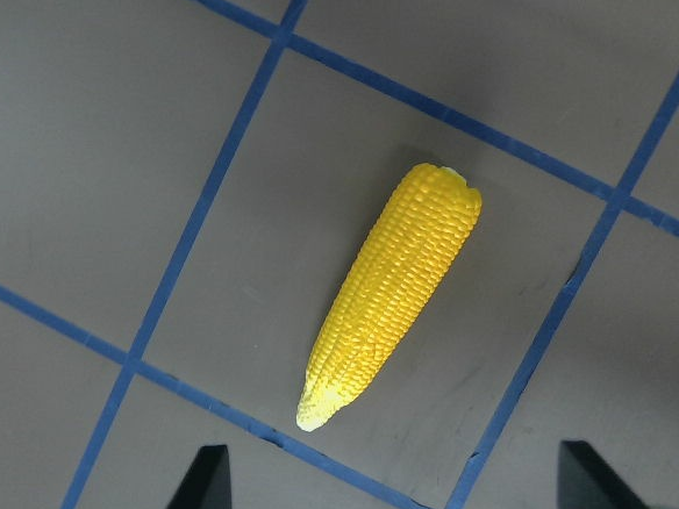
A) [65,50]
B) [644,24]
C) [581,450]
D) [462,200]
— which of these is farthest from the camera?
[65,50]

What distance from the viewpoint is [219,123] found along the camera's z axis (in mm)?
356

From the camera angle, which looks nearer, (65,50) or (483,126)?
(483,126)

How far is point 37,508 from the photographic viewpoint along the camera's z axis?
386mm

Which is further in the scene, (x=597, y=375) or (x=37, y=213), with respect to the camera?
(x=37, y=213)

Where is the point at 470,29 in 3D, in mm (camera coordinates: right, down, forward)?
(82, -141, 337)

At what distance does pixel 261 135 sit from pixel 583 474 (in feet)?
0.931

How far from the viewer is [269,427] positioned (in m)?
0.366

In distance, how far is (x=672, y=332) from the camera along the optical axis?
13.21 inches

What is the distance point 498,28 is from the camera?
335 millimetres

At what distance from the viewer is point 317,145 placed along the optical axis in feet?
1.151

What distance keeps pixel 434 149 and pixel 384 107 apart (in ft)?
0.137

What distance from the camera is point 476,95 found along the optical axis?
1.112 feet

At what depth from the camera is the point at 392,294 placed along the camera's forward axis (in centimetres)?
30.9

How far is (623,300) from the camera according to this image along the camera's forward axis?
337mm

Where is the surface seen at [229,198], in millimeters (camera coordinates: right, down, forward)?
(-73, -37, 359)

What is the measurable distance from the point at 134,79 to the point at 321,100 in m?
0.126

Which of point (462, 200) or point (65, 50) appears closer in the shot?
point (462, 200)

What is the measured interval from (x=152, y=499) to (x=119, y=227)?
0.191m

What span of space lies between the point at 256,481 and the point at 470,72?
0.306 meters

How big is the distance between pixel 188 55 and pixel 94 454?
0.927 ft

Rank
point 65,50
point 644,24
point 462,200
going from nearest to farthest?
point 462,200, point 644,24, point 65,50

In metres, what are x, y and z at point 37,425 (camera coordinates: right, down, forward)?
(-0.213, 0.121, 0.382)
